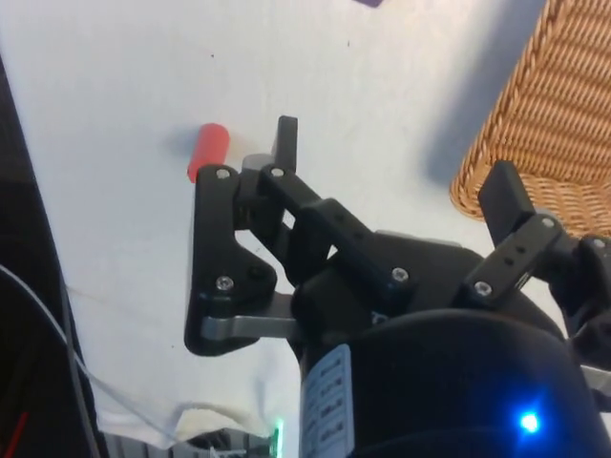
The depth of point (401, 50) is 48.0 cm.
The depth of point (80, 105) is 52.3 cm.
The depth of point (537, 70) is 47.5 cm.
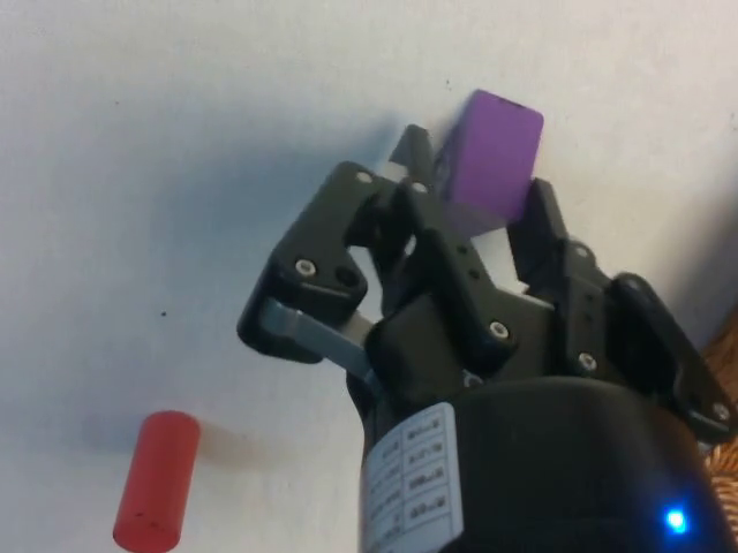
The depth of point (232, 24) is 22.8 cm.
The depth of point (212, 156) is 25.7 cm.
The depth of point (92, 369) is 32.4 cm.
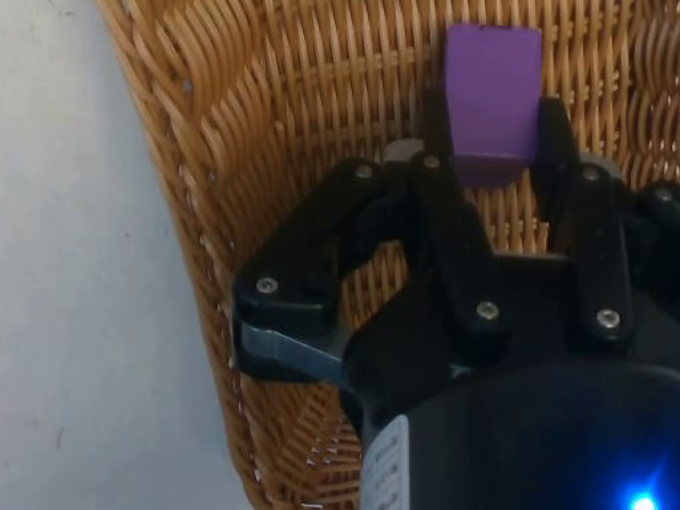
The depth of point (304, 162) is 29.5 cm.
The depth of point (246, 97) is 26.0 cm.
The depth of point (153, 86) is 22.4 cm.
